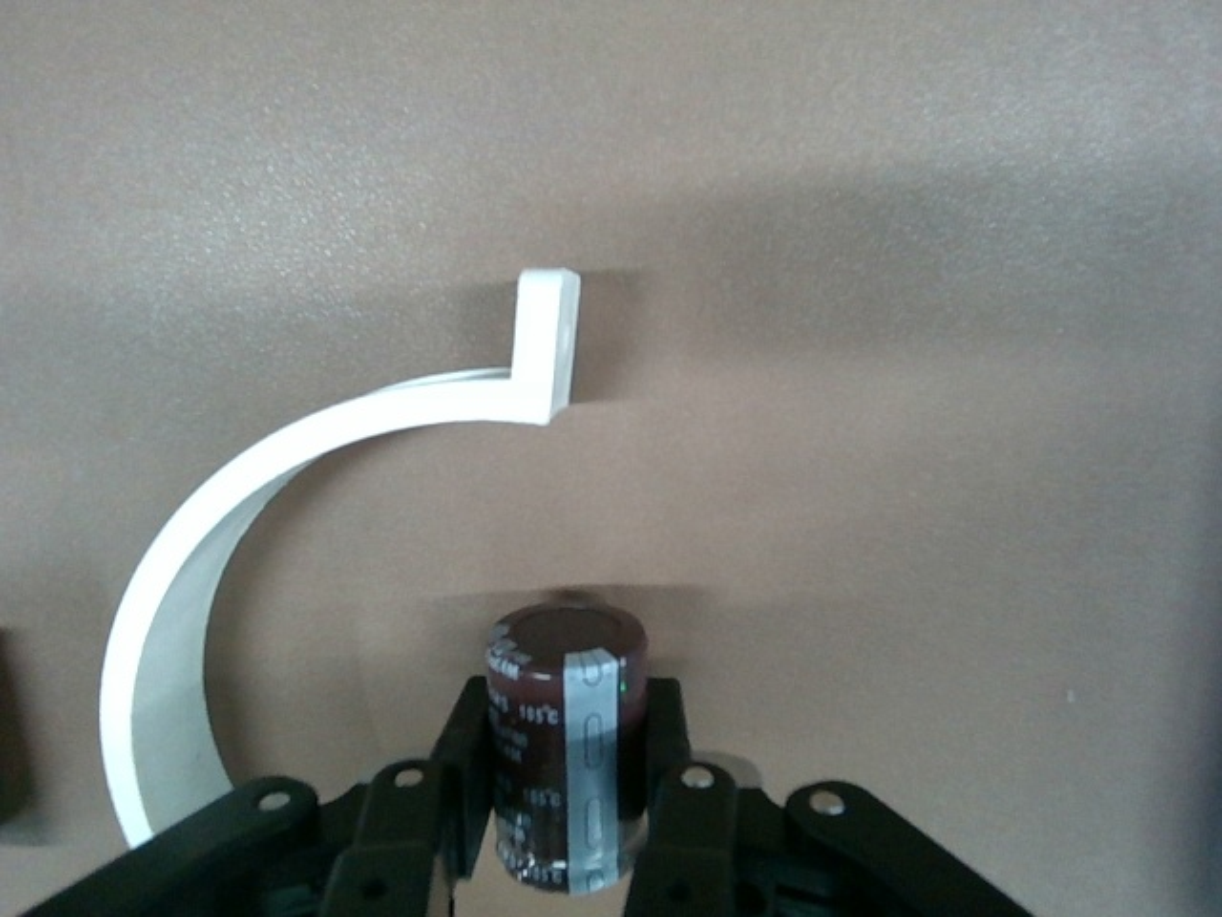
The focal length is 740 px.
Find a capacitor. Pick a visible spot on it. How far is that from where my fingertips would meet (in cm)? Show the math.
Where the fingertips would meet: at (570, 746), depth ≈ 16.4 cm
Capacitor: at (566, 658), depth ≈ 13.0 cm
Ahead = object depth − fingertip depth = 13.0 − 16.4 = -3.4 cm
Right of the fingertips ≈ 0.1 cm
Down from the fingertips ≈ -2.9 cm
Total distance = √(ahead² + right² + down²) = √((-3.4)² + 0.1² + (-2.9)²) = 4.5 cm
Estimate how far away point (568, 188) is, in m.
0.136
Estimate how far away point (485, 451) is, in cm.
15.1
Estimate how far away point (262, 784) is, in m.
0.111
